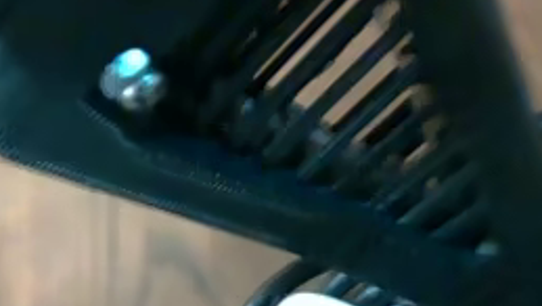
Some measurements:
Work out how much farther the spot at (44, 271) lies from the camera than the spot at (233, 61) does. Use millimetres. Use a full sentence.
How much farther the spot at (44, 271) is than the spot at (233, 61) from the camera: 412 mm.
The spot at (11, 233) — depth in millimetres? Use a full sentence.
The distance from the camera to the spot at (11, 233) comes out to 544 mm.
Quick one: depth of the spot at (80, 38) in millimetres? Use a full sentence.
Relative to the camera, the spot at (80, 38) sits at a depth of 77 mm.
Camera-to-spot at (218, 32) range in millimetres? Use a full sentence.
The depth at the spot at (218, 32) is 80 mm.
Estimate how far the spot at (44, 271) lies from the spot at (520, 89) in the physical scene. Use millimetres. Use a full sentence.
Between the spot at (520, 89) and the spot at (44, 271), the distance is 468 mm.
